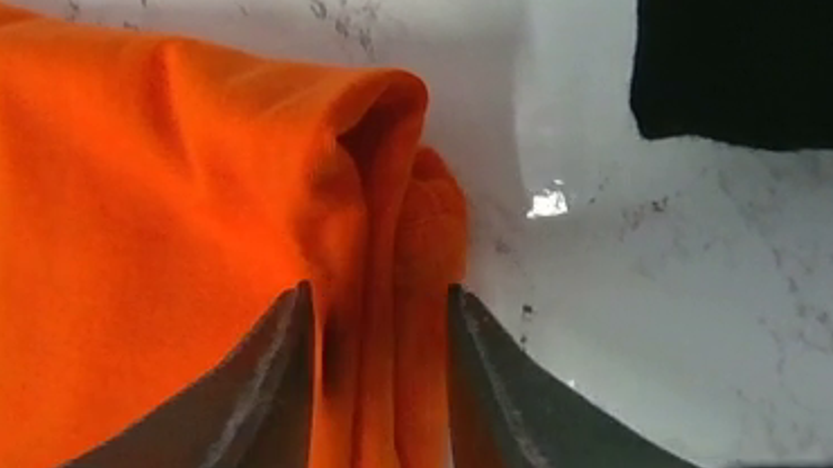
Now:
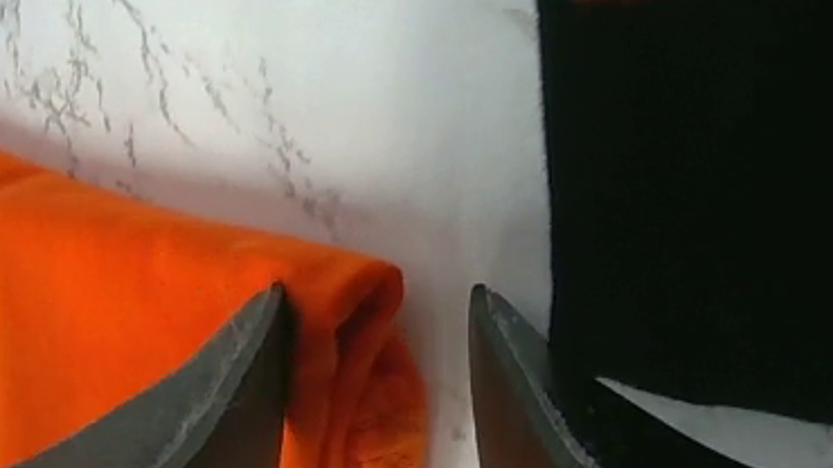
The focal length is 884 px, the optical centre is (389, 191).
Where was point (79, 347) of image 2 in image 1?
[93, 178]
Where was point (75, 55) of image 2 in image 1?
out of view
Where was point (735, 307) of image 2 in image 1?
out of view
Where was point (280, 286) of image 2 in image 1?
moved
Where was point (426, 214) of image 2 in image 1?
[473, 20]
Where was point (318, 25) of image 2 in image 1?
out of view
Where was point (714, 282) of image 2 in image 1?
[820, 2]
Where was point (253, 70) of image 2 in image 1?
out of view
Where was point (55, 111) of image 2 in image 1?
out of view
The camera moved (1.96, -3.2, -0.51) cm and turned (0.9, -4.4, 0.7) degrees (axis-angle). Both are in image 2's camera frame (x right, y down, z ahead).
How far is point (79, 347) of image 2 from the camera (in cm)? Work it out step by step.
Same point in image 1: (93, 178)
Lens distortion: small
With the camera's turn undone = (93, 178) rotated by (-0.9, 4.4, -0.7) degrees = (167, 195)
Parallax in y = 195 - 347 = -152 px
Pixels from centre = 195 - 191 = 4 px
Depth = (focal length * move down - pixels from centre * move ahead) / parallax = (884 * (-3.2) - 4 * (-0.51)) / (-152) = (-2828.8 - (-2.04)) / (-152) = -2826.76 / (-152) = 18.6 cm
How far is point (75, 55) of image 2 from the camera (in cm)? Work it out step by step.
Same point in image 1: out of view, so can't triangulate
Estimated depth ~ 21.4 cm
